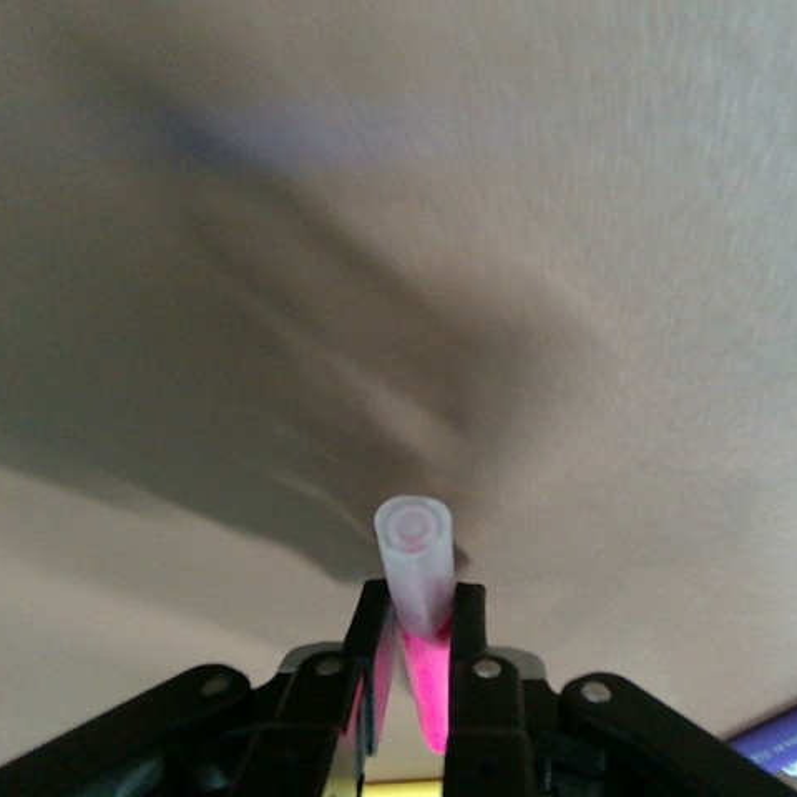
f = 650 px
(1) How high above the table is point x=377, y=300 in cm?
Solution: About 0.0 cm.
